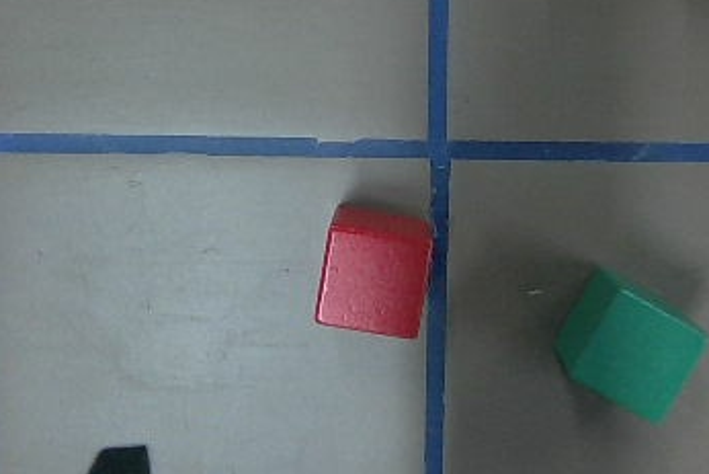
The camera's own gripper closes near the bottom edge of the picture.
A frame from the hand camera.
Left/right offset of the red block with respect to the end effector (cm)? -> Left by 0.3 cm
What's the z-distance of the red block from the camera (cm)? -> 44.1 cm
